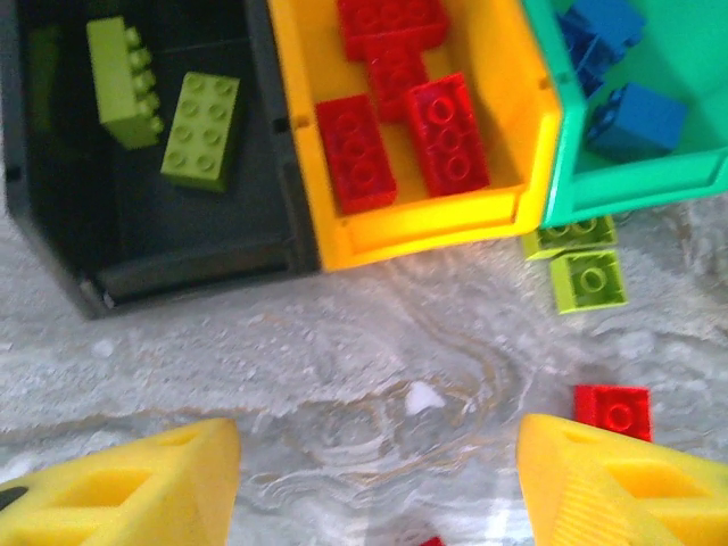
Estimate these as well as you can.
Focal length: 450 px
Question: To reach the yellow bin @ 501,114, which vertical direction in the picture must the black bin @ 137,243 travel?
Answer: up

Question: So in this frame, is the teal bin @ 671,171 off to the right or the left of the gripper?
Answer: right

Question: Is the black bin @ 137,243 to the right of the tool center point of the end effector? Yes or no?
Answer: no

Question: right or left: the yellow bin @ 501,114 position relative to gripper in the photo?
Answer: right

